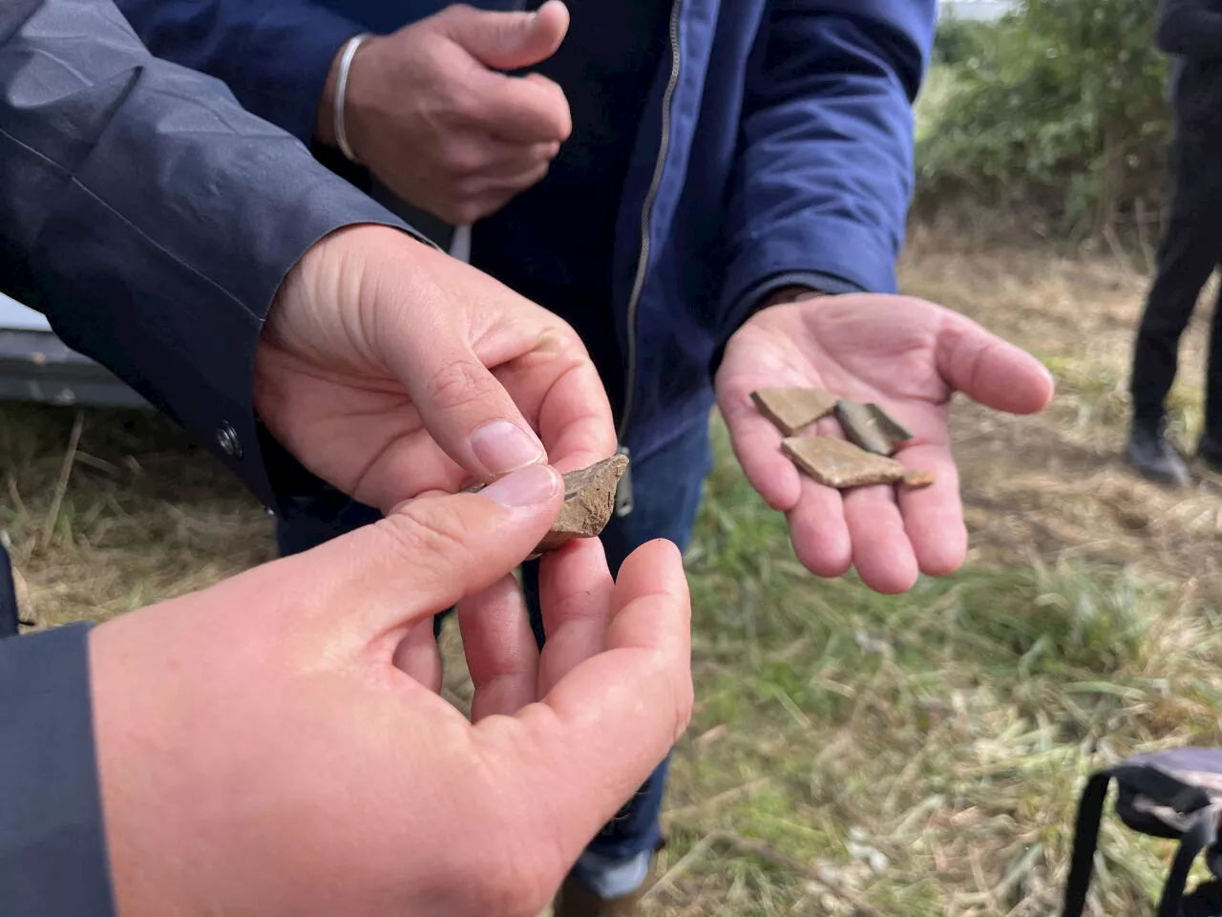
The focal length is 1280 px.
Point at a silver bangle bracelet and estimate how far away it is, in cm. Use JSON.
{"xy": [344, 92], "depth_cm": 61.6}
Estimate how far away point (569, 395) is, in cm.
52.6
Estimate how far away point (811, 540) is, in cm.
56.6
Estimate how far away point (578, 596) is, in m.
0.457
